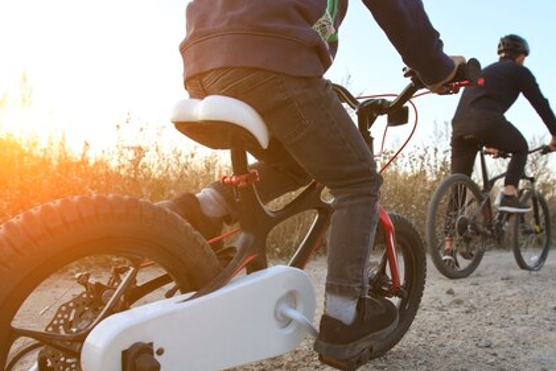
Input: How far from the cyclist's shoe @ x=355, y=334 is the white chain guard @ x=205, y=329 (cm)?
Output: around 27.4 centimeters
